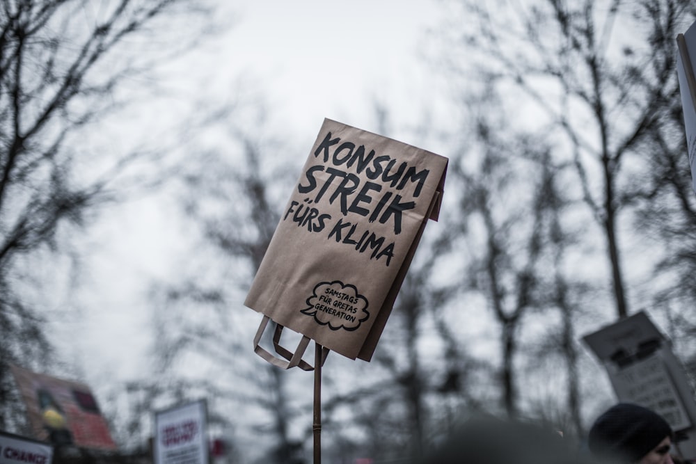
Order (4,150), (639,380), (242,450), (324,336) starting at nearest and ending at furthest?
(324,336)
(639,380)
(4,150)
(242,450)

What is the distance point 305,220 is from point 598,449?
1855 mm

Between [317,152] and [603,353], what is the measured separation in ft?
11.7

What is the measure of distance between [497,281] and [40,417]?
12.3m

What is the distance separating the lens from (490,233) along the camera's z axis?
1934 cm

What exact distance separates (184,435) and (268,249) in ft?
21.1

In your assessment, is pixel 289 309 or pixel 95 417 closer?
pixel 289 309

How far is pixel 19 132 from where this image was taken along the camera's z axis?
7871 mm

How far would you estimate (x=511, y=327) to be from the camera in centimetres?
1805

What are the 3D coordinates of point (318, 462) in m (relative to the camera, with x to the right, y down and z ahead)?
(-0.14, 1.06, 3.58)

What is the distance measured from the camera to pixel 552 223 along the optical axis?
1777 centimetres

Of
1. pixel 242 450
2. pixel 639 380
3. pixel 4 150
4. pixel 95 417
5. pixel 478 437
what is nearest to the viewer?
pixel 478 437

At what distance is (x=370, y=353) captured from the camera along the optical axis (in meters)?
3.85

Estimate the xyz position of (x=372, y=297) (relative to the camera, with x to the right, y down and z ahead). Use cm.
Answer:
(12, 32, 382)

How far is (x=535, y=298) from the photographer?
17938mm

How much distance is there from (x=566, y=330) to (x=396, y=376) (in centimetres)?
516

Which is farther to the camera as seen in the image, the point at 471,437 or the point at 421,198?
the point at 421,198

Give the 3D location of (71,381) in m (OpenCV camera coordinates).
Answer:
(-3.25, 1.76, 9.17)

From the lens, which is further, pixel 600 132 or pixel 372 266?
pixel 600 132

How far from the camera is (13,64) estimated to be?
764cm

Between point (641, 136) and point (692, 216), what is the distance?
3.51 ft

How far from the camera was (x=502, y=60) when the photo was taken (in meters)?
9.55

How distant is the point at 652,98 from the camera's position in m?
8.42
